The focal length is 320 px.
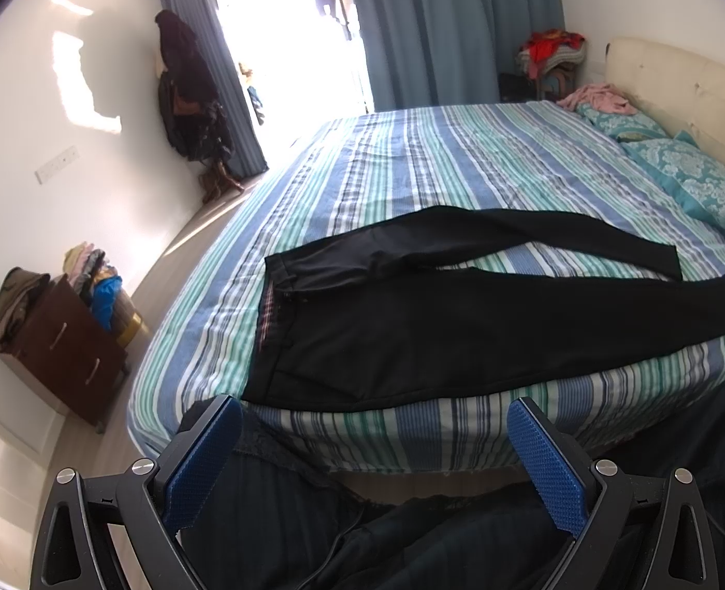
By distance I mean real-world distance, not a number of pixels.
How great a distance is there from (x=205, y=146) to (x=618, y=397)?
112.39 inches

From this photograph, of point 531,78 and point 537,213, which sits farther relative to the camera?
point 531,78

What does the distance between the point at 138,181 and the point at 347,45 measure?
7.725 ft

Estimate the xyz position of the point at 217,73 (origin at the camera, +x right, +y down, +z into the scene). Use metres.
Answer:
(-1.264, -1.922, 2.084)

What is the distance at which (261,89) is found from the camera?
9.488ft

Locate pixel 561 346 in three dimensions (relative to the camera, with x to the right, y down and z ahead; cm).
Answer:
(26.6, 6.7, 36.8)

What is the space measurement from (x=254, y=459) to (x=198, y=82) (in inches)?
105.72

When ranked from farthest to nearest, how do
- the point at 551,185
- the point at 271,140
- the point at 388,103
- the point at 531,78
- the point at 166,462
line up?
the point at 271,140 → the point at 388,103 → the point at 531,78 → the point at 551,185 → the point at 166,462

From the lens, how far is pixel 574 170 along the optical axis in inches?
32.33

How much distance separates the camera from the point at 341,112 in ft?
9.88

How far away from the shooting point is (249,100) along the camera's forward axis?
2.58 meters

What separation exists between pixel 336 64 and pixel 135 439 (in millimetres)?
3472

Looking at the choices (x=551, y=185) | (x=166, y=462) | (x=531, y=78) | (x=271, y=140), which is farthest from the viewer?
(x=271, y=140)

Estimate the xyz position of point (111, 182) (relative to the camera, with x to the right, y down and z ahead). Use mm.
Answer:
(-1684, -768, 1564)

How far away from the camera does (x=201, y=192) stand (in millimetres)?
2545

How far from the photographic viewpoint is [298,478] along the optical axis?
0.28 m

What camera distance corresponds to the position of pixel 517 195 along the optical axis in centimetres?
72.1

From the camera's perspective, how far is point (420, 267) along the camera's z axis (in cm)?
53.1

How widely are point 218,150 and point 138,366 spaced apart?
1854 mm

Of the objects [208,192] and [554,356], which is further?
[208,192]

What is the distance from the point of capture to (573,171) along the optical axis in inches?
32.07

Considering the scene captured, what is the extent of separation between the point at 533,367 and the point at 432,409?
13.9 centimetres

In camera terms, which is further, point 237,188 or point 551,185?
point 237,188
